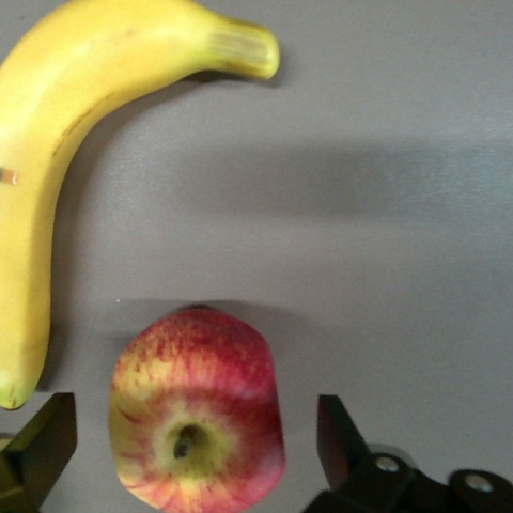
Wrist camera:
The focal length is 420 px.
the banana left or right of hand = Left
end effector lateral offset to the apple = 2 millimeters to the right
